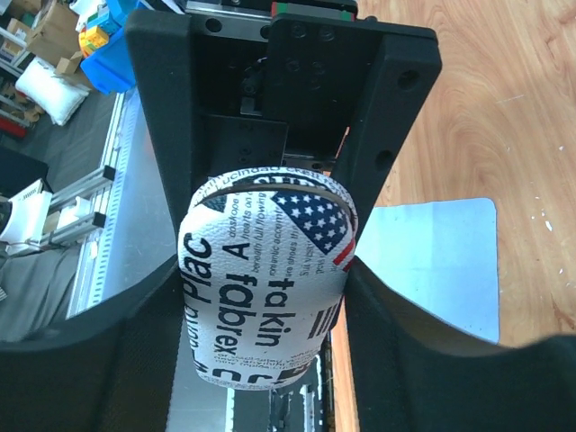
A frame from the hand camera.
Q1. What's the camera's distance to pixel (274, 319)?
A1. 13.2 cm

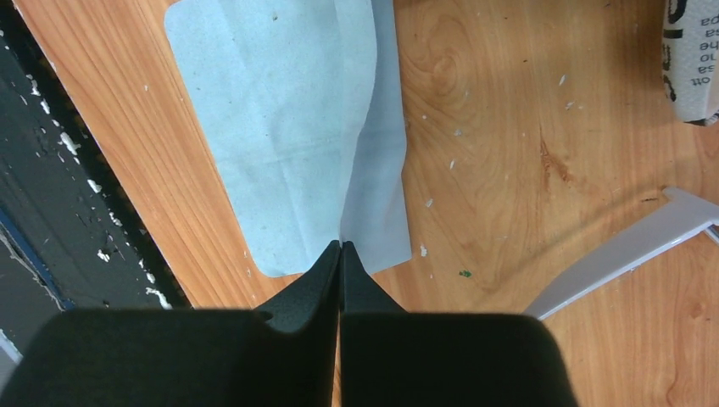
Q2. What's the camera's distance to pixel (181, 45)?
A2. 15.4 cm

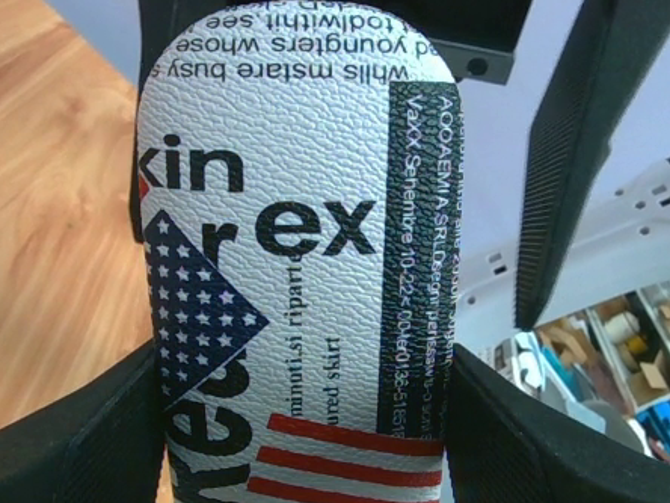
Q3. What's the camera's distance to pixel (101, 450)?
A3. 9.4 cm

